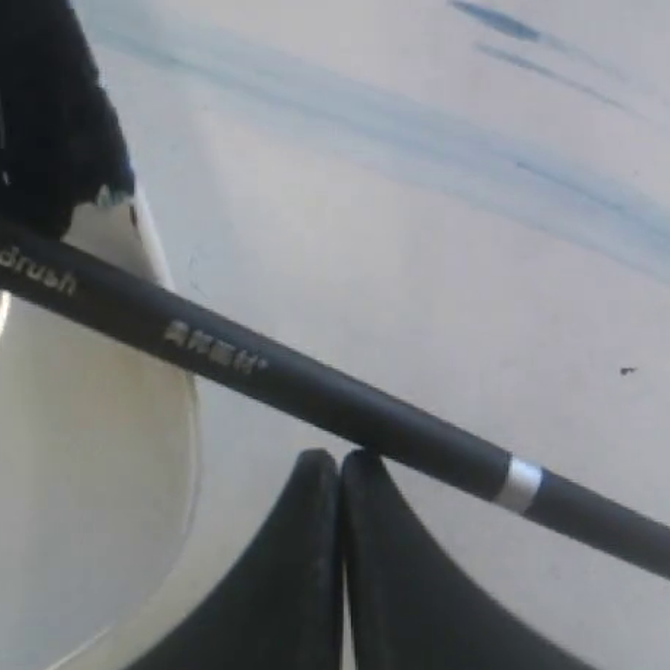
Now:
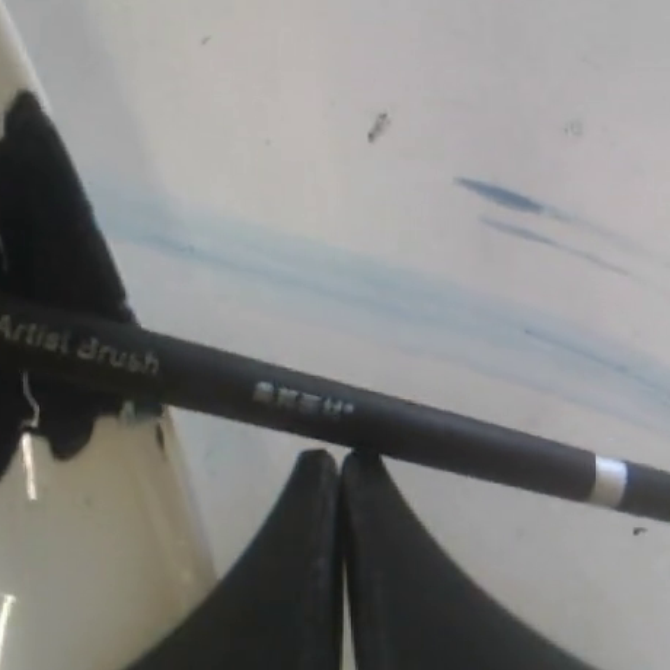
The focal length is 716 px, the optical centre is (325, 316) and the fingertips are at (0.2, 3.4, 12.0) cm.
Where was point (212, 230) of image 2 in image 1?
[198, 42]
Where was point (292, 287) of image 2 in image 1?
[279, 104]
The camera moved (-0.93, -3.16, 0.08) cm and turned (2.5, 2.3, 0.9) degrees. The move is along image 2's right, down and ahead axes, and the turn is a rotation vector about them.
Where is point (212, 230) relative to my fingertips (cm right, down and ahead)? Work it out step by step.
Match in image 1: (198, 42)
Lens distortion: small
Corrected for the turn = (198, 42) rotated by (-2.5, -2.3, -0.9) degrees = (166, 77)
Parallax in y = 77 − 230 = -153 px
Pixels from centre = 77 − 316 = -239 px
Depth = (focal length × move down − pixels from centre × move ahead) ÷ parallax = (716 × (-3.16) − (-239) × 0.08) ÷ (-153) = (-2262.56 − (-19.12)) ÷ (-153) = -2243.44 ÷ (-153) = 14.7 cm
Right of the camera = (x − centre x) × depth ÷ focal length = (212 − 325) × 14.7 ÷ 716 = -2.3 cm
Down from the camera = (y − centre y) × depth ÷ focal length = (230 − 316) × 14.7 ÷ 716 = -1.8 cm
From the fingertips = (right, down, depth) − fingertips = (-2.3, -1.8, 14.7) − (0.2, 3.4, 12.0) = (-2.5, -5.2, 2.7) cm
Would the fingertips close on that exact spot? no
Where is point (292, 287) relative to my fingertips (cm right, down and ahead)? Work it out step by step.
Match in image 1: (279, 104)
Lens distortion: small
Corrected for the turn = (279, 104) rotated by (-2.5, -2.3, -0.9) degrees = (248, 138)
Parallax in y = 138 − 287 = -149 px
Pixels from centre = 138 − 316 = -178 px
Depth = (focal length × move down − pixels from centre × move ahead) ÷ parallax = (716 × (-3.16) − (-178) × 0.08) ÷ (-149) = (-2262.56 − (-14.24)) ÷ (-149) = -2248.32 ÷ (-149) = 15.1 cm
Right of the camera = (x − centre x) × depth ÷ focal length = (292 − 325) × 15.1 ÷ 716 = -0.7 cm
Down from the camera = (y − centre y) × depth ÷ focal length = (287 − 316) × 15.1 ÷ 716 = -0.6 cm
From the fingertips = (right, down, depth) − fingertips = (-0.7, -0.6, 15.1) − (0.2, 3.4, 12.0) = (-0.9, -4.0, 3.1) cm
Would the fingertips close on that exact spot? no
